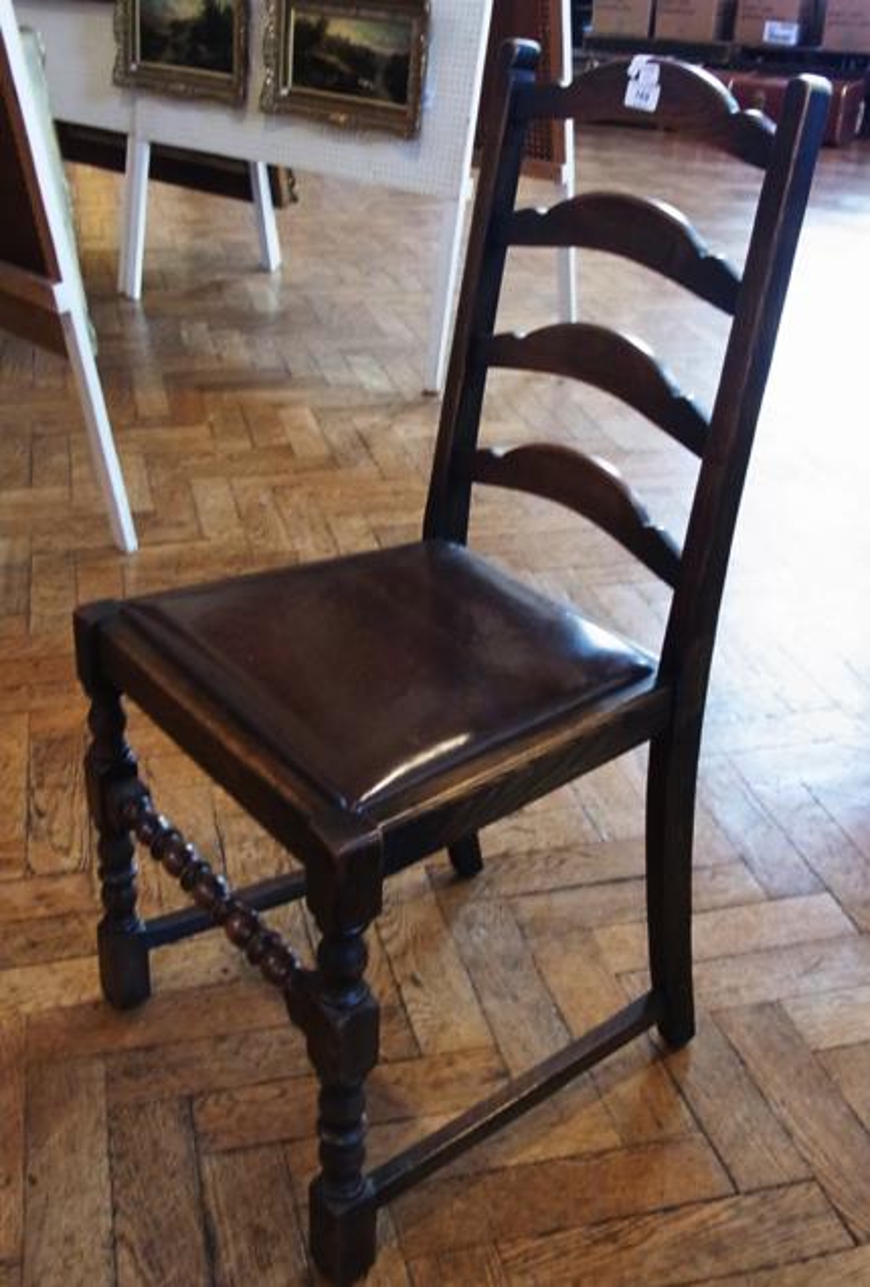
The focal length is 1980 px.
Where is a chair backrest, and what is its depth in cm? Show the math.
Position in the image: (620, 353)
Opposite edges: (656, 61), (662, 668)
Span in the image = √((662 − 656)² + (668 − 61)²) = 607 px
Physical span ≈ 52.8 cm
Depth = focal length × physical span ÷ span in the image = 1980 × 52.8 ÷ 607 = 172.2 cm
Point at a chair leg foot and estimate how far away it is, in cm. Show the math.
Position in the image: (342, 1233)
Opposite edges: (320, 1176), (349, 1283)
Span in the image = √((349 − 320)² + (1283 − 1176)²) = 111 px
Physical span ≈ 9.3 cm
Depth = focal length × physical span ÷ span in the image = 1980 × 9.3 ÷ 111 = 165.9 cm
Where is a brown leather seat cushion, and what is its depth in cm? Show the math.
Position in the image: (385, 660)
Opposite edges: (122, 616), (652, 668)
Span in the image = √((652 − 122)² + (668 − 616)²) = 533 px
Physical span ≈ 45.3 cm
Depth = focal length × physical span ÷ span in the image = 1980 × 45.3 ÷ 533 = 168.3 cm
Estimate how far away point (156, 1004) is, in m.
1.945
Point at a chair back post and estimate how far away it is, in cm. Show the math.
Position in the image: (745, 391)
Opposite edges: (697, 713), (806, 75)
Span in the image = √((806 − 697)² + (713 − 75)²) = 647 px
Physical span ≈ 53.4 cm
Depth = focal length × physical span ÷ span in the image = 1980 × 53.4 ÷ 647 = 163.4 cm
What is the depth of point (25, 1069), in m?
1.866
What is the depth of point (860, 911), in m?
2.118
